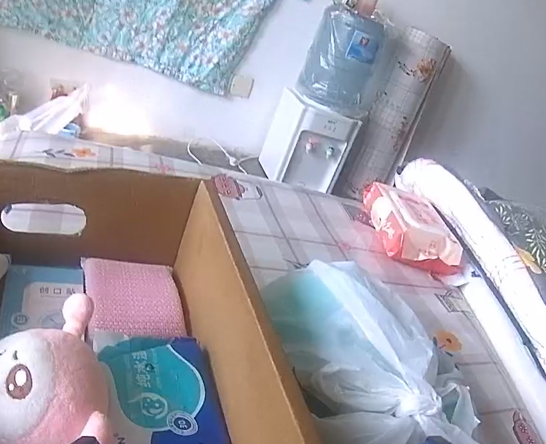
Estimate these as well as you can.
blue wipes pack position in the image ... 165,411
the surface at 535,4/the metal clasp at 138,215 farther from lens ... Not in frame.
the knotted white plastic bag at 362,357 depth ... 1.1 feet.
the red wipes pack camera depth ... 2.3 feet.
